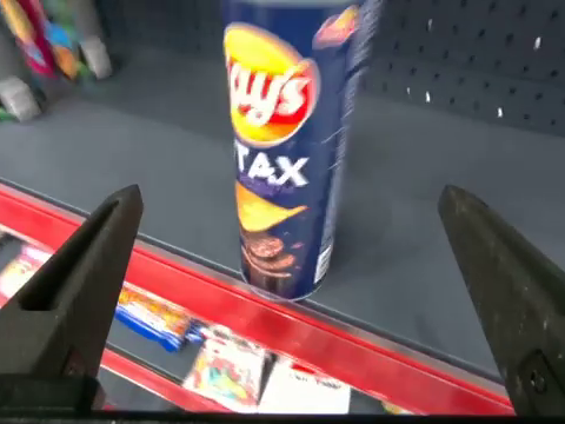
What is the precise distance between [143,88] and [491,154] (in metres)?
0.387

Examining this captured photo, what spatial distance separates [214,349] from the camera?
0.619 metres

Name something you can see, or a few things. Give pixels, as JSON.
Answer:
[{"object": "blue can", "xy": [290, 152]}]

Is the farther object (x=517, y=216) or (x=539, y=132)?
(x=539, y=132)

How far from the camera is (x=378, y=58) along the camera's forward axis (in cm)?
42.8

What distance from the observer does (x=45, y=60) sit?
1.475 feet

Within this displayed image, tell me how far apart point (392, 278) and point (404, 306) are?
0.023 metres

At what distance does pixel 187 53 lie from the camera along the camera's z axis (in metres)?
0.515

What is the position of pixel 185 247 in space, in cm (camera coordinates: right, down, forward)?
(-7.2, 2.7, 28.4)

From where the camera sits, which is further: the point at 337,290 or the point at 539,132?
the point at 539,132

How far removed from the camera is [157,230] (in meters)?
0.295

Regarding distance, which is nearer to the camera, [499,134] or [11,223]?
[11,223]

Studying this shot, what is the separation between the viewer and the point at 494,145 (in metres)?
0.401

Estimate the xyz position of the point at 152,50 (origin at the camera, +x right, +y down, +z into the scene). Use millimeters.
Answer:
(-182, -226, 528)

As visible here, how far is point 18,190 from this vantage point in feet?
1.047

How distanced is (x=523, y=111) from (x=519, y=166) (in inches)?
2.81

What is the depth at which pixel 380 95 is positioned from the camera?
1.481ft

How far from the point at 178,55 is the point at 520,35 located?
0.394 m
